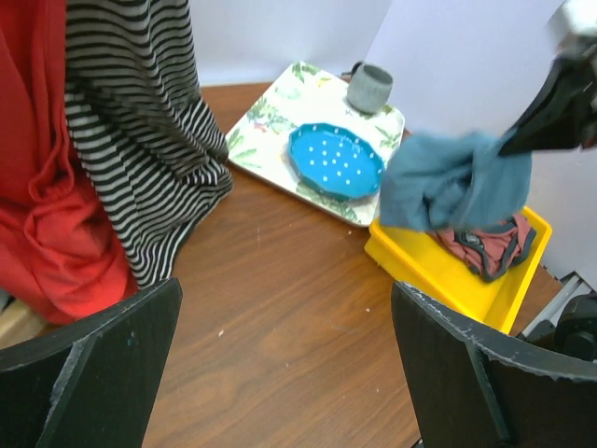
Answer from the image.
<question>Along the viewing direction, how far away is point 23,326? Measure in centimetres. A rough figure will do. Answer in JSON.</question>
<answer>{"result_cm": 34}</answer>
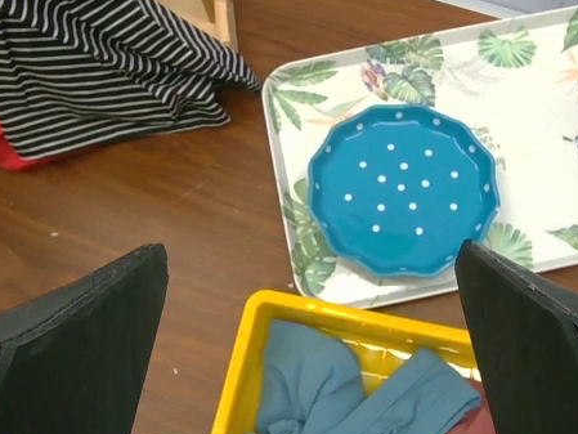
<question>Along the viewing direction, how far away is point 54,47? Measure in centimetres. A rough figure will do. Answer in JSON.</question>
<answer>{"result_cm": 52}</answer>
